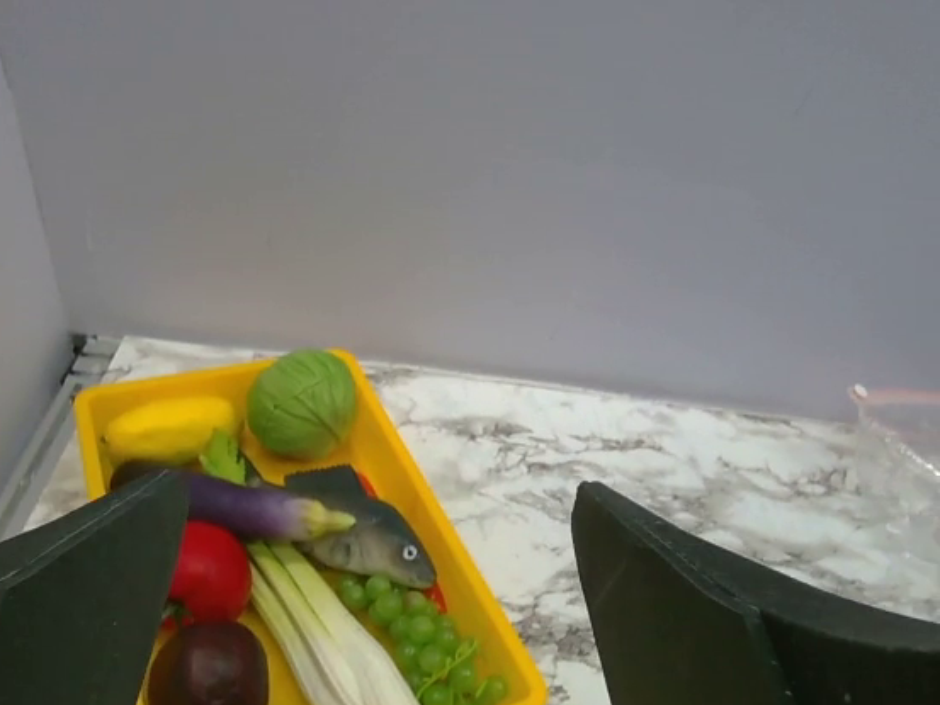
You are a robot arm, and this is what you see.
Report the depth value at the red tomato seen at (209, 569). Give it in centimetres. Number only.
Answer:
43.7
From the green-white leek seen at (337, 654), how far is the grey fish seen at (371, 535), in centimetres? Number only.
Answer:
8.9
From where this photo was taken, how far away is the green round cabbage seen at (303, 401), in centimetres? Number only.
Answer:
54.8
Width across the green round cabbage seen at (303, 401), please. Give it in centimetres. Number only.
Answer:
9.1
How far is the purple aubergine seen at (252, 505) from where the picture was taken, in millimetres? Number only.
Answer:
478
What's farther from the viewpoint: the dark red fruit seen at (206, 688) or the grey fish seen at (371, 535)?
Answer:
grey fish
